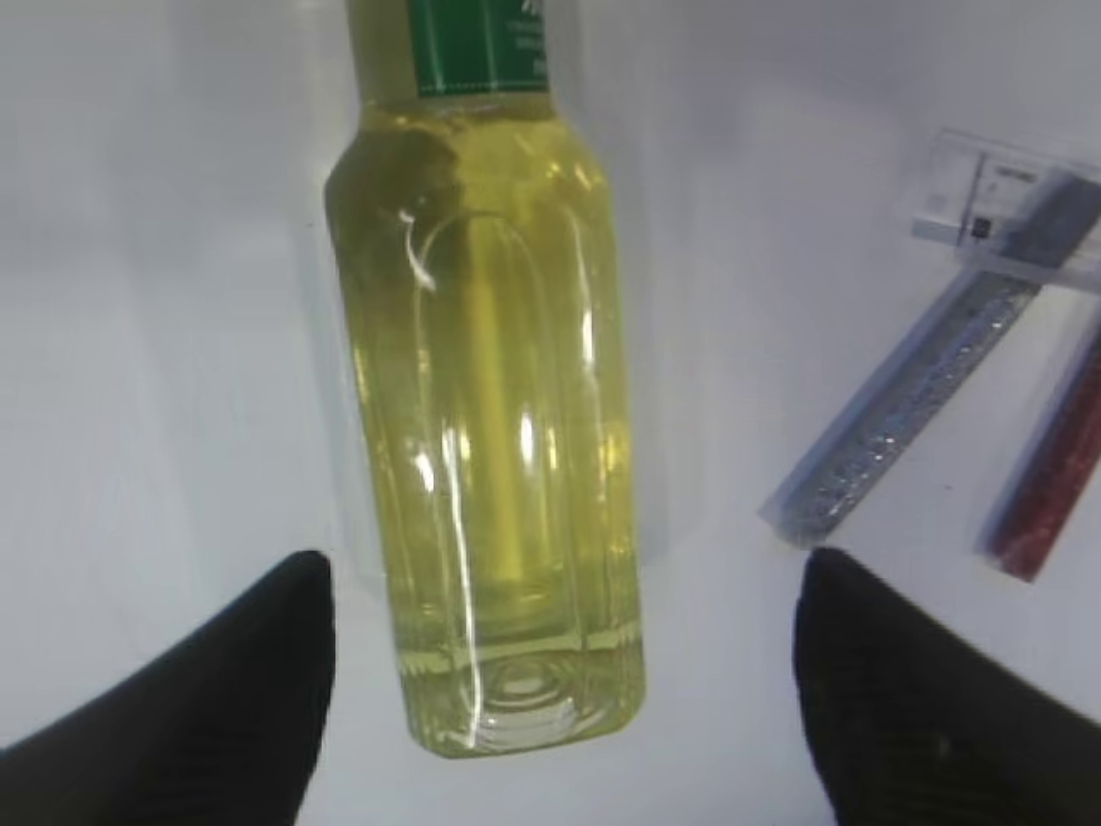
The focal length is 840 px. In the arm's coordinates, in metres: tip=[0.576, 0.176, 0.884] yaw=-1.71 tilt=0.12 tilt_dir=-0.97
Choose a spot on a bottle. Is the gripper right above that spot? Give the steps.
Bottle: at (485, 415)
Spot straight below the gripper: (537, 452)
Error right in the image ≈ -0.011 m
Error up in the image ≈ 0.009 m
Image right, in the arm's axes = (cos(yaw), sin(yaw)) = (cos(-1.71), sin(-1.71)) = (-0.139, -0.990)
Image up, in the arm's axes = (-sin(yaw), cos(yaw)) = (0.990, -0.139)
Move = error right · image right + error up · image up = -0.011 · (-0.139, -0.990) + 0.009 · (0.990, -0.139) = (0.010, 0.010) m
Goal = tip + move = (0.576, 0.176) + (0.010, 0.010) = (0.586, 0.186) m
Length of the move = √(0.010² + 0.010²) = 0.014 m
Lined up (within 0.02 m)? 0.014 < 0.02, so yes
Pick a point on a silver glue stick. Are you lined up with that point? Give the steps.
Silver glue stick: at (912, 405)
Spot straight below the gripper: (537, 452)
Error right in the image ≈ 0.110 m
Error up in the image ≈ -0.009 m (measured in the arm's xy plane; from this camera angle, the point appears above the landing spot)
Image right, in the arm's axes = (cos(yaw), sin(yaw)) = (cos(-1.71), sin(-1.71)) = (-0.139, -0.990)
Image up, in the arm's axes = (-sin(yaw), cos(yaw)) = (0.990, -0.139)
Move = error right · image right + error up · image up = 0.110 · (-0.139, -0.990) + (-0.009) · (0.990, -0.139) = (-0.024, -0.108) m
Goal = tip + move = (0.576, 0.176) + (-0.024, -0.108) = (0.552, 0.068) m
Length of the move = √((-0.024)² + (-0.108)²) = 0.111 m
Lined up (within 0.02 m)? 0.111 ≥ 0.02, so no
